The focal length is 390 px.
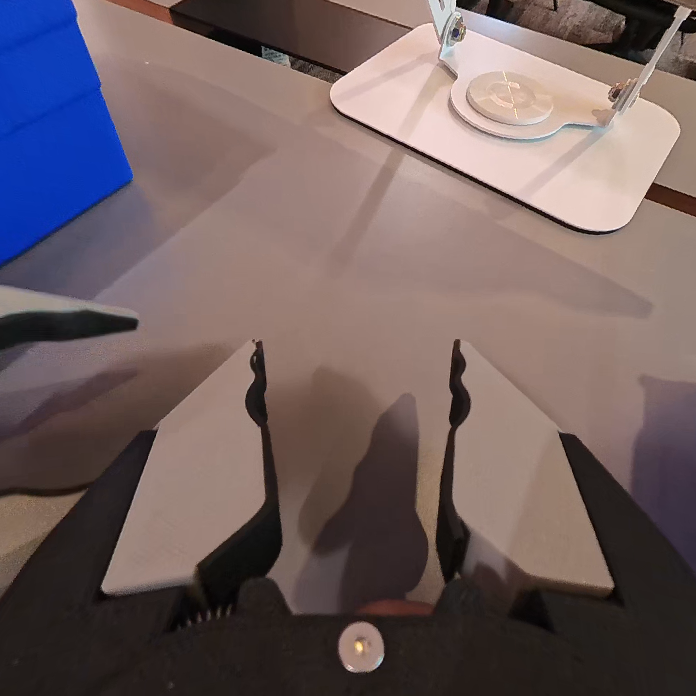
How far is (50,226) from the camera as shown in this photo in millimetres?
221

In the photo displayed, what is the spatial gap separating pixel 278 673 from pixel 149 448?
0.06 metres

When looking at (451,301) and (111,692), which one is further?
(451,301)

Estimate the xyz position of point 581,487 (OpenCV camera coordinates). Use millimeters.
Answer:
(46, 28, 73)

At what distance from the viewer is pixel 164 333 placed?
0.19 metres

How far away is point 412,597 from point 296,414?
8.6 centimetres

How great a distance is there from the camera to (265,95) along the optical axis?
0.30 m

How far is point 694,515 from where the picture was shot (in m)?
0.15

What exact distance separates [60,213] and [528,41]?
39.5 cm

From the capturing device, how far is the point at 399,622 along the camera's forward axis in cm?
4.9

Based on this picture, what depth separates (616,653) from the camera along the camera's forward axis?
48 millimetres

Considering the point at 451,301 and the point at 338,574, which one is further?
the point at 451,301

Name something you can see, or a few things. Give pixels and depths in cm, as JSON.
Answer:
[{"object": "bare worktop", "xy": [397, 266], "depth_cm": 22.1}]

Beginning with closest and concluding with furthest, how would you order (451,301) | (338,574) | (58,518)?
(58,518) < (338,574) < (451,301)

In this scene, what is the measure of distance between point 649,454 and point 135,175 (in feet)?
1.04

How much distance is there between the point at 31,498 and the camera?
0.10m

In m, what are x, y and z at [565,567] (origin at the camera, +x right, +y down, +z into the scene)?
(0.035, 0.036, 0.059)

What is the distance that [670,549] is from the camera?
0.06 metres
